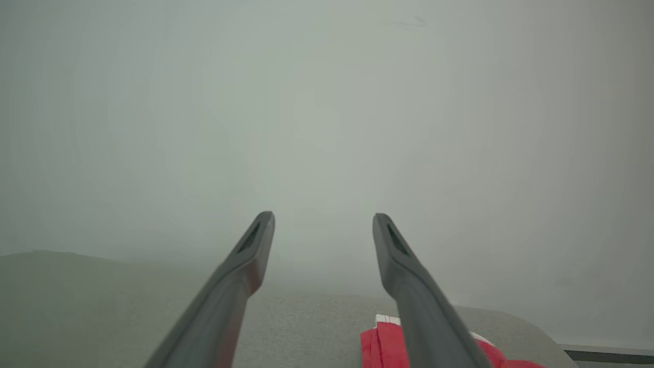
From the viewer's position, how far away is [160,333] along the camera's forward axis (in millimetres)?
314

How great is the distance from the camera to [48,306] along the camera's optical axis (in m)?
0.360

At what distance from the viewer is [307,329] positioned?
1.118 ft

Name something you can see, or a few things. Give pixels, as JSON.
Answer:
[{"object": "garment", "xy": [380, 347]}]

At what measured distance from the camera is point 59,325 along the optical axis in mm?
323

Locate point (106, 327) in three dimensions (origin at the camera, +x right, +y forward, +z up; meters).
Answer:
(-0.291, 0.321, -0.190)

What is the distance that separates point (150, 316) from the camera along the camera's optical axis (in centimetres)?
34.1

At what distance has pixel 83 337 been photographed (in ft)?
1.005

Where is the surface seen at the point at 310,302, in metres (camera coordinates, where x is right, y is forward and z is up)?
(-0.023, 0.391, -0.184)

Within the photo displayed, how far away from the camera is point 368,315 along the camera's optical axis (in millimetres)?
367

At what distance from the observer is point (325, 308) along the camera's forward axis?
379 mm
